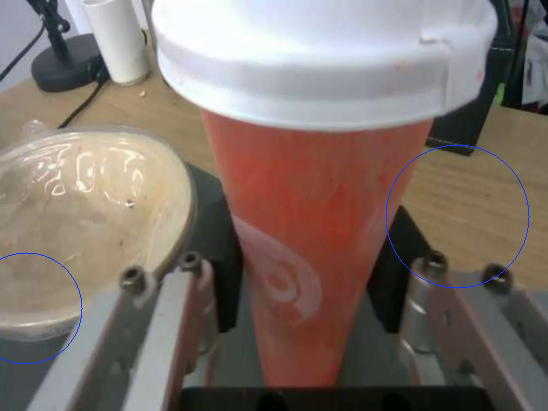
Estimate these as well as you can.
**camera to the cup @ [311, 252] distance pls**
Approximately 77 millimetres.

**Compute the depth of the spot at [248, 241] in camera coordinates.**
Approximately 86 millimetres.

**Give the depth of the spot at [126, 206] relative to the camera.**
Approximately 259 millimetres.

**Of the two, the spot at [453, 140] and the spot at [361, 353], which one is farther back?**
The spot at [453, 140].

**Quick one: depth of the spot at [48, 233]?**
Approximately 251 millimetres.

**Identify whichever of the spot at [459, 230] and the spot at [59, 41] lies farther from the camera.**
The spot at [59, 41].

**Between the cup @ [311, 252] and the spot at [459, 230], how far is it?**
Approximately 236 millimetres.

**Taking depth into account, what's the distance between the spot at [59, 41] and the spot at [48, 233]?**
Approximately 403 millimetres.

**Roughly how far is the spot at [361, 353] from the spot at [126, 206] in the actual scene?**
Approximately 224 millimetres.

